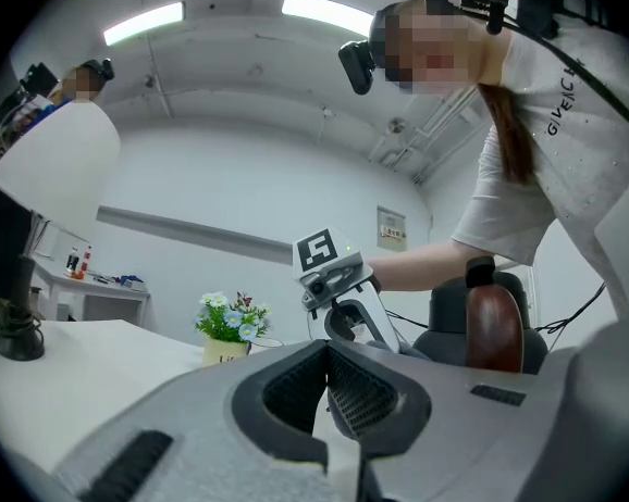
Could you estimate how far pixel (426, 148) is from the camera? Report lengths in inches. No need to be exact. 77 in
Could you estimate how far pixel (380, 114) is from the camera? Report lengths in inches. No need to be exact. 70 in
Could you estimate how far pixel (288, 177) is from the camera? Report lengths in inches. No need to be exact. 72 in
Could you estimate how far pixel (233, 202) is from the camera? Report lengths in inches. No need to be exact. 62 in
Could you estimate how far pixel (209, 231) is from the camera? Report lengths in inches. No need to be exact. 61 in
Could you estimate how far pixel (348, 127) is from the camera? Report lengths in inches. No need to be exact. 78 in
